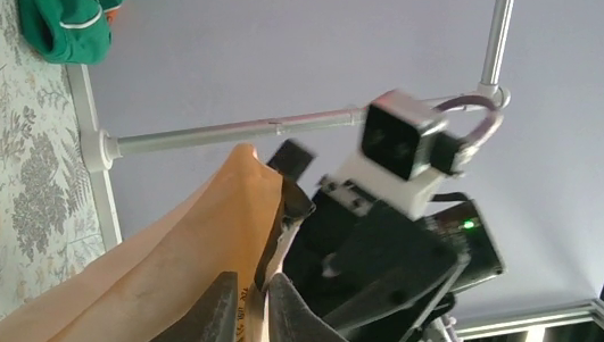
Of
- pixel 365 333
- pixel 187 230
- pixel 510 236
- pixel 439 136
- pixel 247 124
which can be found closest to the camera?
pixel 187 230

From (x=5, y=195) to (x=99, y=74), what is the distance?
1.230ft

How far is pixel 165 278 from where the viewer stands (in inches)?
5.32

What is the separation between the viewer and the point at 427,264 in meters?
0.27

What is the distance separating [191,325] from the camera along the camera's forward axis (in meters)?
0.09

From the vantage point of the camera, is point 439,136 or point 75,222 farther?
point 75,222

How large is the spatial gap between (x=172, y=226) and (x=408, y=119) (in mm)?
179

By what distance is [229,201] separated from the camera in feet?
0.47

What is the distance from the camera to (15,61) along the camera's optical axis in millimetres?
436

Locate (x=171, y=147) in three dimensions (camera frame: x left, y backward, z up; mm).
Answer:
(177, -651, 32)

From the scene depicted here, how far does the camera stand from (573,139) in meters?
0.89

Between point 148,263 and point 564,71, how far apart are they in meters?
0.86

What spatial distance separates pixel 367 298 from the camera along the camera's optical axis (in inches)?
9.76

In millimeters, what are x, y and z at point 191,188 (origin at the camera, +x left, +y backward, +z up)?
(182, -790, -28)

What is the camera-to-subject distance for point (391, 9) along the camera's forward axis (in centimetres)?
74.6

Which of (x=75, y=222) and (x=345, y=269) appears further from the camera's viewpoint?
(x=75, y=222)

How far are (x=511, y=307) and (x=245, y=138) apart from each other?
710 millimetres

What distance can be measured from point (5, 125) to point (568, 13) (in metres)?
0.79

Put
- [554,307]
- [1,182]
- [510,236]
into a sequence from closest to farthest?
[1,182]
[510,236]
[554,307]

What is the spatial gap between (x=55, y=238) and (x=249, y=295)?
0.41 metres

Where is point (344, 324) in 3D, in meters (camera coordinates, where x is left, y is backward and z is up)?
(-0.020, -0.234, -0.075)

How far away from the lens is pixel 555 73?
832mm

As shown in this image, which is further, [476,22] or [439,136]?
[476,22]
